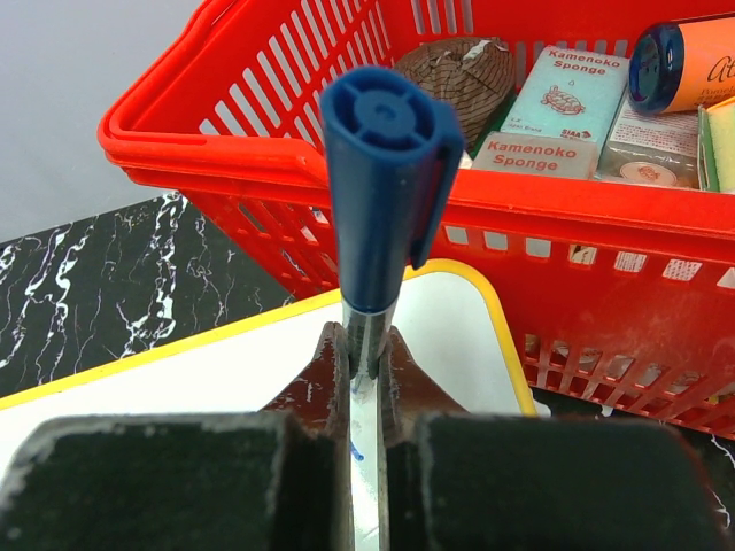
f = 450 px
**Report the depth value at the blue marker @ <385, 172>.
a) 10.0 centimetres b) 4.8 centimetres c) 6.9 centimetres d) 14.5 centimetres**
b)

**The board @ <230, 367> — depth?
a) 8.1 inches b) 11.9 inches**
a)

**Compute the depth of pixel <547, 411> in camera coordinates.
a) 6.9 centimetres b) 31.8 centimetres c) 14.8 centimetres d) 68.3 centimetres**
b)

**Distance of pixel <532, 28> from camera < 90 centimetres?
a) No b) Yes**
b)

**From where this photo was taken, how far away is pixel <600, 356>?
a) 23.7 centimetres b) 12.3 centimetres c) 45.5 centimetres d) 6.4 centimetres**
a)

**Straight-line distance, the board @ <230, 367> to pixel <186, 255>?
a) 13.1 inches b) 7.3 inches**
a)

